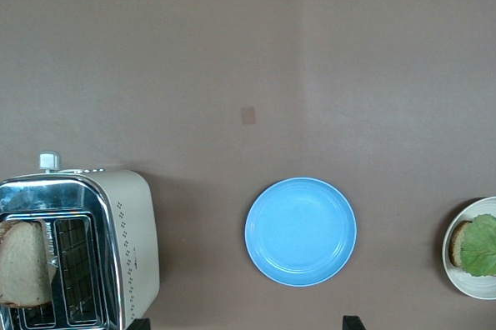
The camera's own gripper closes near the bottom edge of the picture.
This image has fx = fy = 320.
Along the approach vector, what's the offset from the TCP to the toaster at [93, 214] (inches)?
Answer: 9.2in
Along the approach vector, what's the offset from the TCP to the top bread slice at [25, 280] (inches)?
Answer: 8.5in
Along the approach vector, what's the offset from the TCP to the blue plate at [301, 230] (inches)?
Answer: 16.7in
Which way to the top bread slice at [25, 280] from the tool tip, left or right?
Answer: Left
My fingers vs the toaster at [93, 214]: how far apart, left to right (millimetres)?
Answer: 206mm to the left
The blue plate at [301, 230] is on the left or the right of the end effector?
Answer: Right
